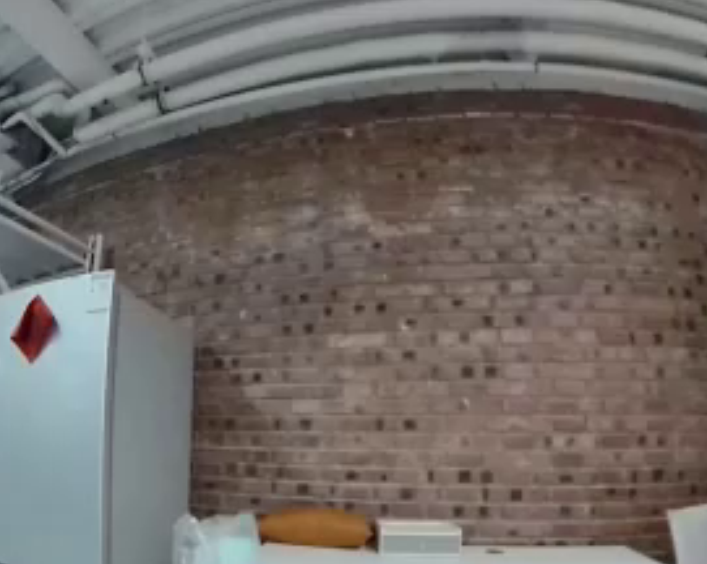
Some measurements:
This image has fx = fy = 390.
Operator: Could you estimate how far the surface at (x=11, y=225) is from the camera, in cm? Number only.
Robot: 117.1
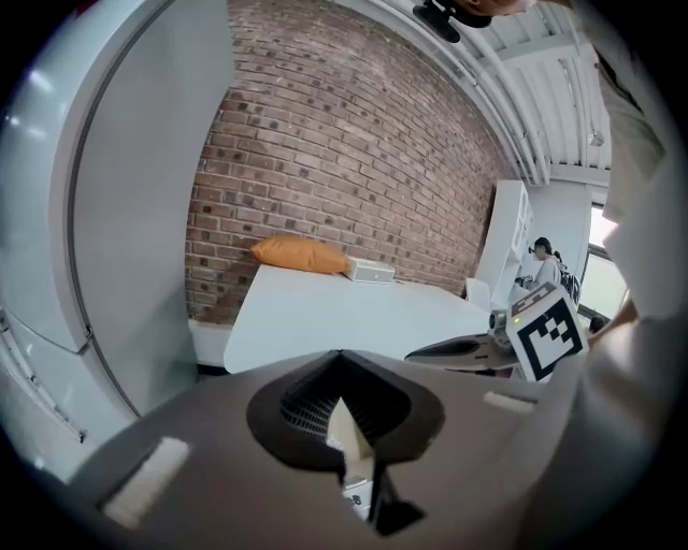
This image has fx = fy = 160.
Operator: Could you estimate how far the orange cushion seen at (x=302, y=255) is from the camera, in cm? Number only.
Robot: 59.2
